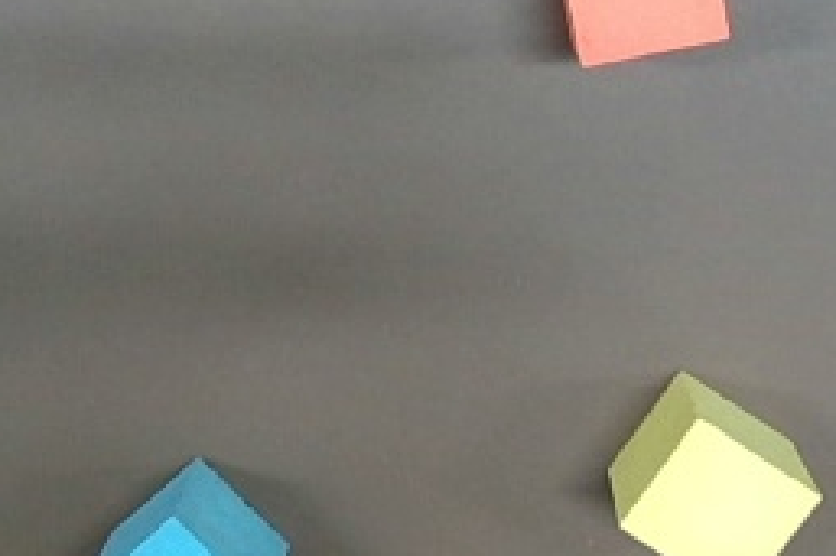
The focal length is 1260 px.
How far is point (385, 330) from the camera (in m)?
0.577
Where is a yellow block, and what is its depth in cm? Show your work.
Position in the image: (714, 489)
Edges: (634, 436), (786, 538)
Size in pixels = sqrt((786 - 634)^2 + (538 - 436)^2) = 183 px
True size ≈ 7.6 cm
Depth = focal length * true size / size in pixels = 1260 * 7.6 / 183 = 52.3 cm
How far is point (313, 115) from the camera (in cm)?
56.0
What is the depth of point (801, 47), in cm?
55.0
